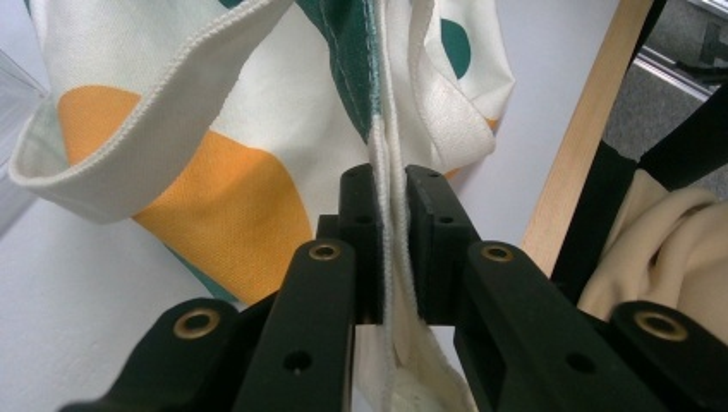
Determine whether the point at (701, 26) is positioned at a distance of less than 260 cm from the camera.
yes
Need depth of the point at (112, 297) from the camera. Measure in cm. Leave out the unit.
17.9
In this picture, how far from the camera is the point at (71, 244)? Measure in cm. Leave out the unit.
18.4
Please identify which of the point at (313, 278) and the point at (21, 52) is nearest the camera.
point at (313, 278)
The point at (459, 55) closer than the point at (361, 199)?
no
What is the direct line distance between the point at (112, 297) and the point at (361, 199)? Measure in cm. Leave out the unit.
15.6
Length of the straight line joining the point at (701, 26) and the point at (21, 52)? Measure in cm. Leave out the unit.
167.8
